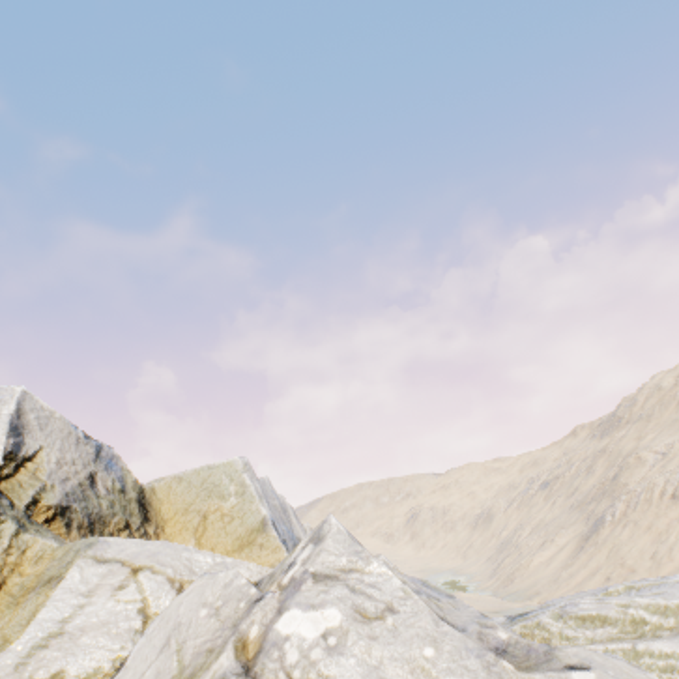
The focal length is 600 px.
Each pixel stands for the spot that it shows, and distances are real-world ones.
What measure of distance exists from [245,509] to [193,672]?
9.82 metres

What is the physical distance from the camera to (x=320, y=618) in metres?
6.21

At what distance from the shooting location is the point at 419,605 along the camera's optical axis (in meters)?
6.34

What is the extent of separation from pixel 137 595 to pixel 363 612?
560 centimetres

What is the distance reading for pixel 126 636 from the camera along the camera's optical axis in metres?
9.42

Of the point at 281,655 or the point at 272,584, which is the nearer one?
the point at 281,655

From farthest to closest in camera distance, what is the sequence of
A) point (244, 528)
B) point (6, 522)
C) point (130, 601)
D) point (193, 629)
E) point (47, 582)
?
point (244, 528)
point (6, 522)
point (47, 582)
point (130, 601)
point (193, 629)

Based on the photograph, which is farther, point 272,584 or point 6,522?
point 6,522

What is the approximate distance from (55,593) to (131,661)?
3.45 m

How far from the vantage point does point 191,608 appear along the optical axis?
7595 millimetres

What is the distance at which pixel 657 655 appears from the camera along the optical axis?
1080 cm

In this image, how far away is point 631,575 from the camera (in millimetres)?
57693

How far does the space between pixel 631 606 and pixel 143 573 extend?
10698mm

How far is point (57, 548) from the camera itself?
11601 mm

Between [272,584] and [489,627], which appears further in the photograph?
[272,584]

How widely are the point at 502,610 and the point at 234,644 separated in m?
56.3

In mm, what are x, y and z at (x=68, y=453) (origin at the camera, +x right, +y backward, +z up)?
(-6583, -14503, -2924)

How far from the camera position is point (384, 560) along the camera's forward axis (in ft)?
40.2

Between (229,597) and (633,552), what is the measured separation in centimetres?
6737

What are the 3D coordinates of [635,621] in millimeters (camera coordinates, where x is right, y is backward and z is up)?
(6647, -12475, -6422)

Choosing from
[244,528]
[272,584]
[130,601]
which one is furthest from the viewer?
[244,528]

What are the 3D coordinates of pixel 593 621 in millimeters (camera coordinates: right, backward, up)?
(5997, -13106, -6733)

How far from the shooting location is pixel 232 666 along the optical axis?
5.83 metres
